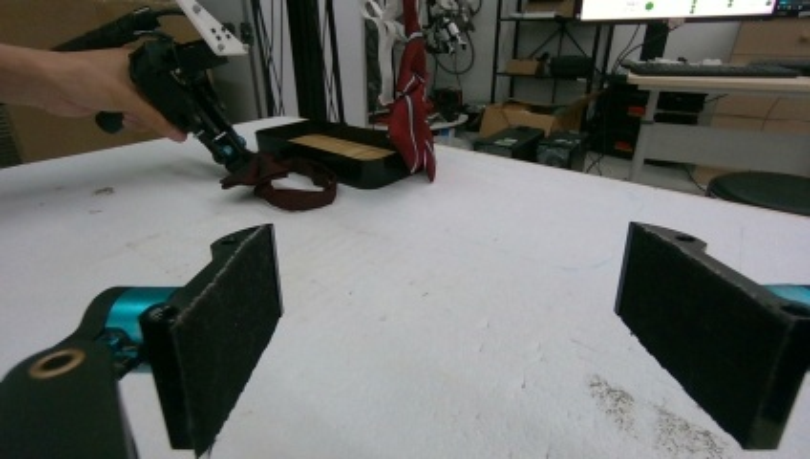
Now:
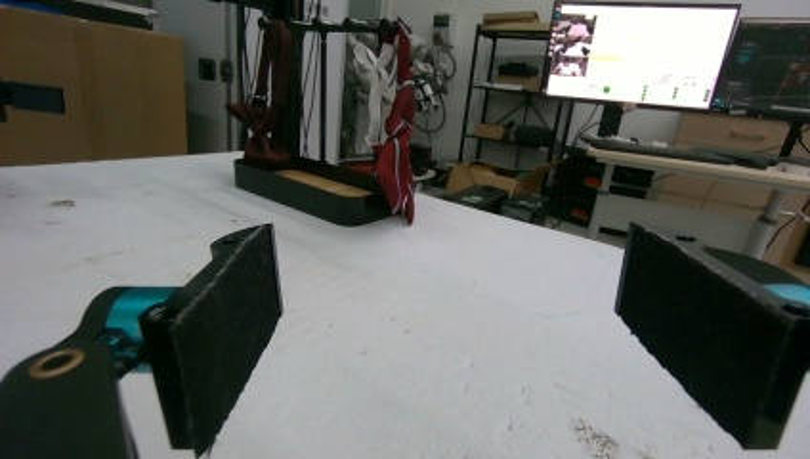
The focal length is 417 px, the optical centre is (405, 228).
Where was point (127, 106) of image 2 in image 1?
hidden
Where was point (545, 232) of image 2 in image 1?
[575, 177]
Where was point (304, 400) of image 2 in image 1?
[326, 368]
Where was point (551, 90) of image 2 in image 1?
[585, 15]
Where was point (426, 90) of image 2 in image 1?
[452, 29]
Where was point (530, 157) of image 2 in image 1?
[567, 90]
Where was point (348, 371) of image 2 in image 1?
[368, 338]
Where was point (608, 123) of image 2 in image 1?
[652, 44]
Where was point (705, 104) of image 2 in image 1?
[769, 8]
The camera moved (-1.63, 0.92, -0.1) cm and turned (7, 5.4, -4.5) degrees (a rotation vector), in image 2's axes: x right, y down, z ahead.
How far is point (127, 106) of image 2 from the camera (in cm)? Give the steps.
In image 1: hidden, so can't triangulate
Depth by eye ≈ 172.8 cm
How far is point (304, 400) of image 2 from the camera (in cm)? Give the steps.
In image 1: (326, 368)
Lens distortion: small
With the camera's turn undone = (326, 368) rotated by (-7, -5.4, 4.5) degrees = (265, 423)
Disparity in x = 265 - 304 = -39 px
Pixels from centre = 265 - 405 = -140 px
Depth = (focal length * move right - pixels from centre * move ahead) / disparity = (417 * (-1.63) - (-140) * (-0.1)) / (-39) = (-679.71 - 14) / (-39) = -693.71 / (-39) = 17.8 cm
